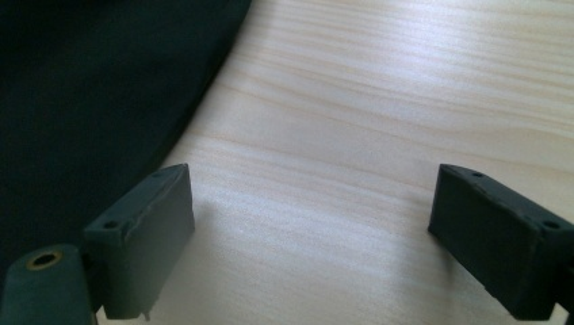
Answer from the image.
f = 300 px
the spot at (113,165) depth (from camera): 143 mm
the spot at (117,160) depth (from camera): 144 mm
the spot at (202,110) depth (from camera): 148 mm
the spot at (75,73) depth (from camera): 169 mm
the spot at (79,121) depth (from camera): 156 mm
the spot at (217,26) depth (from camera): 169 mm
